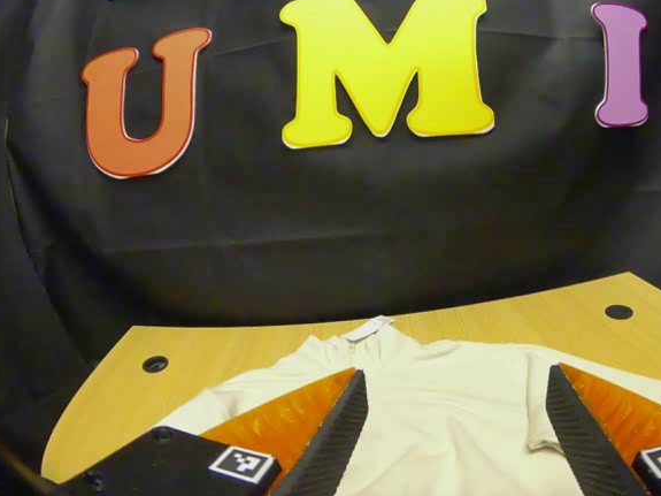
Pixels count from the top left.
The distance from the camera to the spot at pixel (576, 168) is 22.3 in.
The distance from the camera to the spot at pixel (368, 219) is 25.1 in.
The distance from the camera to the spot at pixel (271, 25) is 21.2 in.
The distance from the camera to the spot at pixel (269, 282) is 27.4 in.
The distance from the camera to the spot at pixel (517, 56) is 19.6 in.
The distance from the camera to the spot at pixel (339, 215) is 25.2 in.
